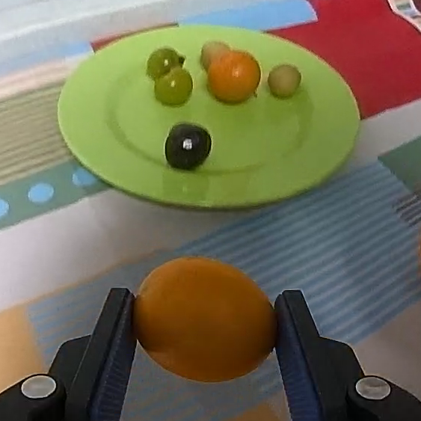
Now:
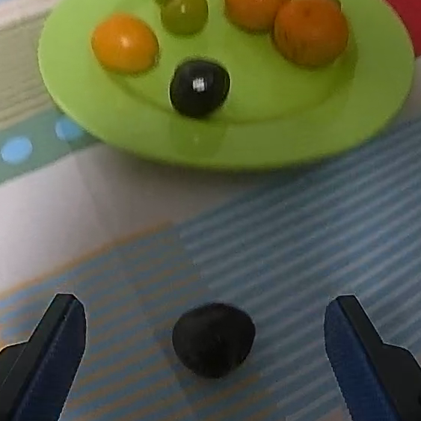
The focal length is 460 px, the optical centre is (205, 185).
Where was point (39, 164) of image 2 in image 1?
[60, 204]
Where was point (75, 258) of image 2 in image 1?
[92, 274]
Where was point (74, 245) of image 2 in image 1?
[91, 265]
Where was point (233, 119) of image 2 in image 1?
[214, 170]
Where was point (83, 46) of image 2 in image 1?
[92, 110]
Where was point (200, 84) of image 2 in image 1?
[188, 143]
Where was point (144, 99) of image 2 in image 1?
[144, 154]
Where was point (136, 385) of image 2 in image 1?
[142, 366]
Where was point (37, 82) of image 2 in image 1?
[54, 140]
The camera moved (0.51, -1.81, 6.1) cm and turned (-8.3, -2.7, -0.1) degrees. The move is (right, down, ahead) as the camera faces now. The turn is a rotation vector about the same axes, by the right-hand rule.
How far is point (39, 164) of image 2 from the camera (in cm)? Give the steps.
In image 1: (60, 204)
Lens distortion: too large to triangulate
Depth by eye ≈ 21.7 cm
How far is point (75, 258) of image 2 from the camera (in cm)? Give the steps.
In image 1: (92, 274)
Lens distortion: small
Corrected for the turn = (92, 274) rotated by (8.3, 2.7, 0.1) degrees = (116, 206)
Shift in y = 206 − 258 = -52 px
Pixels from centre = 206 − 185 = 21 px
Depth = (focal length × move down − pixels from centre × move ahead) ÷ shift = (460 × (-1.81) − 21 × 6.1) ÷ (-52) = (-832.6 − 128.1) ÷ (-52) = -960.7 ÷ (-52) = 18.5 cm
